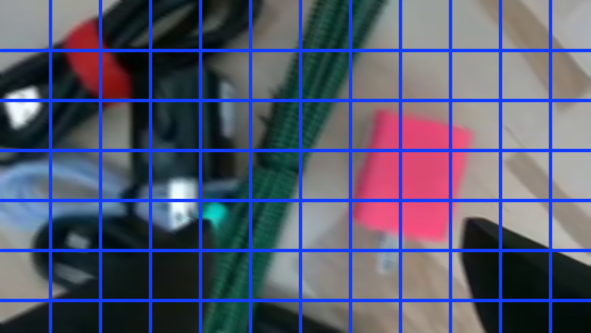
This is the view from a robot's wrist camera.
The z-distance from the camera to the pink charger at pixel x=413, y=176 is 6.3 inches.
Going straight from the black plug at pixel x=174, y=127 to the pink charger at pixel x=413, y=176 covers 3.2 inches.
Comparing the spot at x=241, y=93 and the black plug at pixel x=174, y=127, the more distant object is the spot at x=241, y=93.
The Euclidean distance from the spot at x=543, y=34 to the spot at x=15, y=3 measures 8.2 inches.
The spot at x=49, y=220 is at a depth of 7.4 inches.
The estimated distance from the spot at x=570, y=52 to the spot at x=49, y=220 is 8.1 inches.
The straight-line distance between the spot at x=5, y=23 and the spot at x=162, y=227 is 4.2 inches.
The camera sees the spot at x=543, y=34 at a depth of 7.0 inches.
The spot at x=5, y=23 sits 7.9 inches from the camera.
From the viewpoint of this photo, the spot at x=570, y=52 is 7.0 inches away.
